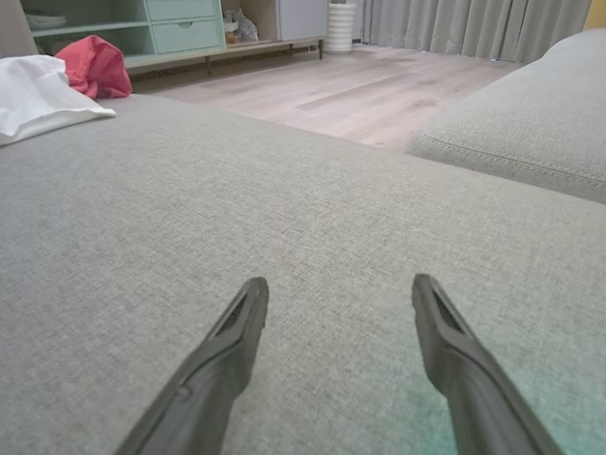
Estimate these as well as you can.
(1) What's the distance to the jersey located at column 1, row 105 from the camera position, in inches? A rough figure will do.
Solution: 13 inches.
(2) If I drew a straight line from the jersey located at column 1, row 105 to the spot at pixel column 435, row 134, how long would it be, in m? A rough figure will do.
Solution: 0.44 meters.
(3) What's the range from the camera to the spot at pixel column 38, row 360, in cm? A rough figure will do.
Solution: 12 centimeters.
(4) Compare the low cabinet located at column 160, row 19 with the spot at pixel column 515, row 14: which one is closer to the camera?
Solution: The low cabinet located at column 160, row 19.
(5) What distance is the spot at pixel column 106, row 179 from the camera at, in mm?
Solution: 233 millimeters.
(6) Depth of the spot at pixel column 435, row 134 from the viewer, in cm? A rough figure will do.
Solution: 46 centimeters.
